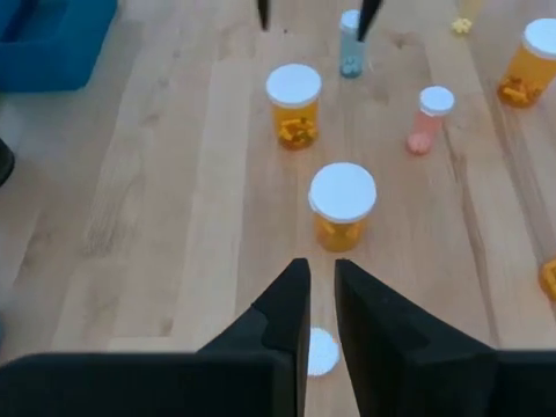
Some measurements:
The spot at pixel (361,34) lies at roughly 250 mm from the camera.
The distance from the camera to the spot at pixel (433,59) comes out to 396 mm.
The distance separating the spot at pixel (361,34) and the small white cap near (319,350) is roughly 204 mm.
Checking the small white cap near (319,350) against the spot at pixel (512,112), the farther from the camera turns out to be the spot at pixel (512,112).
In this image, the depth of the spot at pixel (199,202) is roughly 337 mm.
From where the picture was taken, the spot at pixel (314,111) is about 319 mm away.
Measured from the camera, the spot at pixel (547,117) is 346 mm away.
